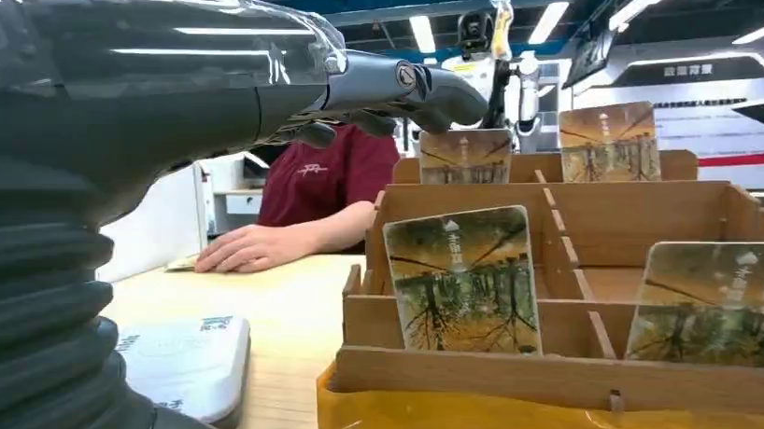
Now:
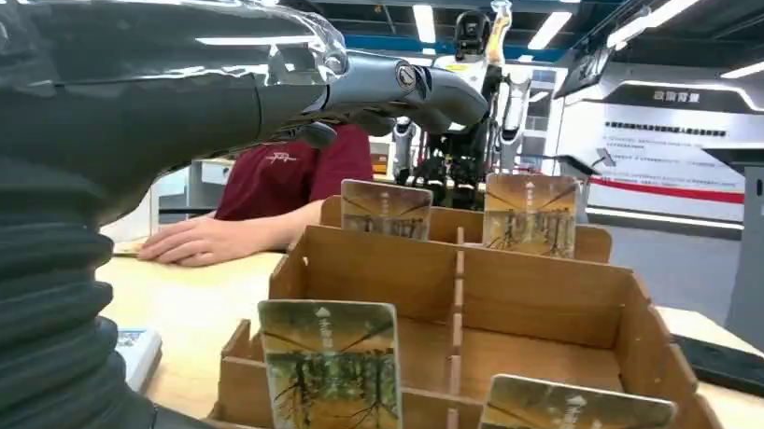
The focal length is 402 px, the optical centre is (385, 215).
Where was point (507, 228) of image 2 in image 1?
[587, 161]
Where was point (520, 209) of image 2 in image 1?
[598, 141]
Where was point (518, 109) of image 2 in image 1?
[532, 99]
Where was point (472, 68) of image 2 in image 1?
[479, 66]
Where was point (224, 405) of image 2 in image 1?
[354, 341]
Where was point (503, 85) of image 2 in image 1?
[513, 78]
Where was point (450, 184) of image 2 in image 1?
hidden
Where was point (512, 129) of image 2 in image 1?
[528, 119]
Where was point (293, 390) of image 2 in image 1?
[425, 315]
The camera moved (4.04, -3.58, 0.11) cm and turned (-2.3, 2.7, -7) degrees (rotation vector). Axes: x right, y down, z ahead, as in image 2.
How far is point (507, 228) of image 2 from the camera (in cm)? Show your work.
Match in image 1: (587, 161)
Lens distortion: small
Corrected for the turn = (587, 161) rotated by (2.3, -2.7, 7) degrees = (571, 169)
Disparity in x = 571 - 507 = 64 px
Pixels from centre = 571 - 385 = 186 px
Depth = (focal length * move right - pixels from centre * move ahead) / disparity = (402 * 4.04 - 186 * 0.11) / 64 = (1624.08 - 20.46) / 64 = 1603.62 / 64 = 25.1 cm
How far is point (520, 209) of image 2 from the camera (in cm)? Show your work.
Match in image 1: (598, 141)
Lens distortion: small
Corrected for the turn = (598, 141) rotated by (2.3, -2.7, 7) degrees = (584, 151)
Disparity in x = 584 - 520 = 64 px
Pixels from centre = 584 - 385 = 199 px
Depth = (focal length * move right - pixels from centre * move ahead) / disparity = (402 * 4.04 - 199 * 0.11) / 64 = (1624.08 - 21.89) / 64 = 1602.19 / 64 = 25.0 cm
